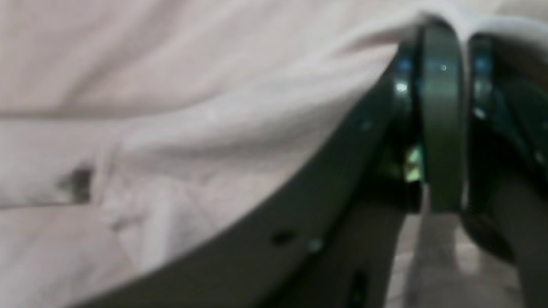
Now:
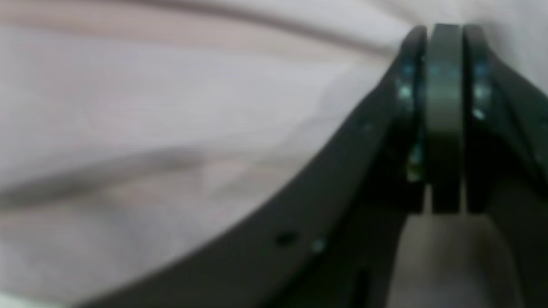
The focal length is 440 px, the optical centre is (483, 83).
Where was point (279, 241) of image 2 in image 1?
on the gripper
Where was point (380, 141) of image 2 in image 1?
on the gripper
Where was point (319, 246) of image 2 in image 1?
on the gripper
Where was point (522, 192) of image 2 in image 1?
on the gripper
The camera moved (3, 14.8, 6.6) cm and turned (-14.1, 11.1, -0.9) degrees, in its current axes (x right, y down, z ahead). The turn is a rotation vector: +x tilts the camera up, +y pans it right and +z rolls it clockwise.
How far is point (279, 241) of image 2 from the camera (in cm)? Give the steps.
In image 1: it moves with the camera, so can't triangulate
Depth by eye ≈ 5.7 cm
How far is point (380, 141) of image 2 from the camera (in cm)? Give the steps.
In image 1: it moves with the camera, so can't triangulate
Depth by eye ≈ 7.9 cm
